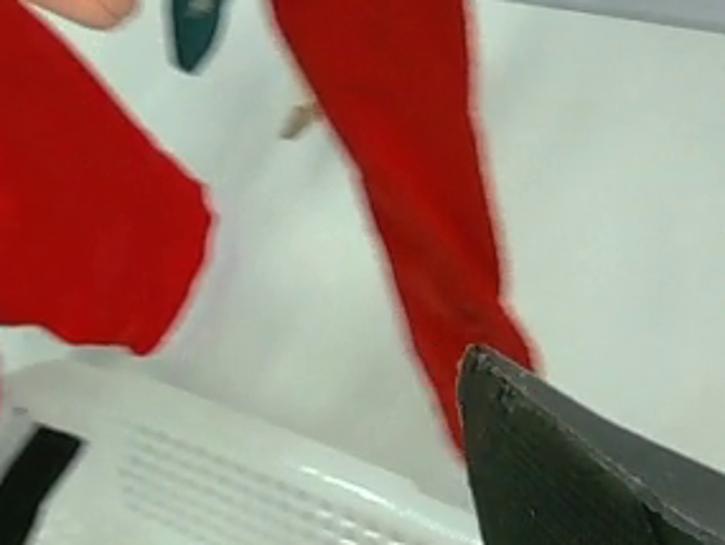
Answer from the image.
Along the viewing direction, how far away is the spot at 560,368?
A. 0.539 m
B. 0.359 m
A
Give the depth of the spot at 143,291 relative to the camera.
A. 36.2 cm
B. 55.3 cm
A
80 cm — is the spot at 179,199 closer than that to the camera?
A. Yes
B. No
A
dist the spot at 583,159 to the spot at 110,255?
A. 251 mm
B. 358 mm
B
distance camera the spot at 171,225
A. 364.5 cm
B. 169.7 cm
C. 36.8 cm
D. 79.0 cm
C
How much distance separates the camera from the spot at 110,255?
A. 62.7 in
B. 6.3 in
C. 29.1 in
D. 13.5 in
D
